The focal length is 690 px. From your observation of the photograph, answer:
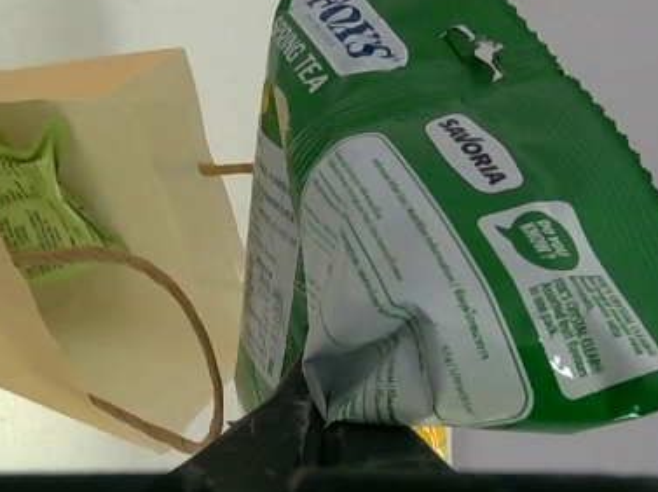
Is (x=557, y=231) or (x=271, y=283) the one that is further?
(x=271, y=283)

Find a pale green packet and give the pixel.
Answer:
(28,184)

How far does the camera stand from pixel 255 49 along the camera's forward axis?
550 millimetres

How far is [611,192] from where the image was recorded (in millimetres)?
103

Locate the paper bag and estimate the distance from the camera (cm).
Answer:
(142, 140), 30.4 cm

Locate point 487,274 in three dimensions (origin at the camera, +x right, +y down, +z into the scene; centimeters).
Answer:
(2.3, 0.4, 9.7)

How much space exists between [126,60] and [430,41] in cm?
17.3

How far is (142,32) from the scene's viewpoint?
47.7cm

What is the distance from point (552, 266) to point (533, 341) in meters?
0.012

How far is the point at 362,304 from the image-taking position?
0.331 feet

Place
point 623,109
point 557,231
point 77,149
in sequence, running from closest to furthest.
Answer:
1. point 557,231
2. point 77,149
3. point 623,109

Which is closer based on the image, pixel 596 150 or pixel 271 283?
pixel 596 150

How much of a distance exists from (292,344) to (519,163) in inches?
2.18

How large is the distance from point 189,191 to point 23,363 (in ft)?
0.323

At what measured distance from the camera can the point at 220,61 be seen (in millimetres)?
527

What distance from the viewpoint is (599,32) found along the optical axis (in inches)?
24.76

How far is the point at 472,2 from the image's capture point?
0.140 m

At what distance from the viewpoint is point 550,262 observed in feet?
0.317

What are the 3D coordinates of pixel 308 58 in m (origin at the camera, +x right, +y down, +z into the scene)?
(-0.004, -0.036, 0.136)
